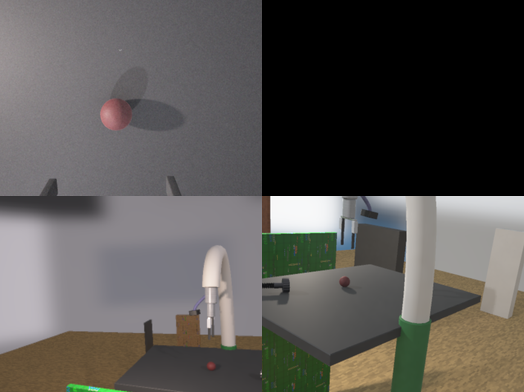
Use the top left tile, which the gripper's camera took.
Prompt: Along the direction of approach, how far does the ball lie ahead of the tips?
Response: around 0.111 metres

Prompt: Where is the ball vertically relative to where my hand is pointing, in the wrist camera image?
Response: 0.004 metres up

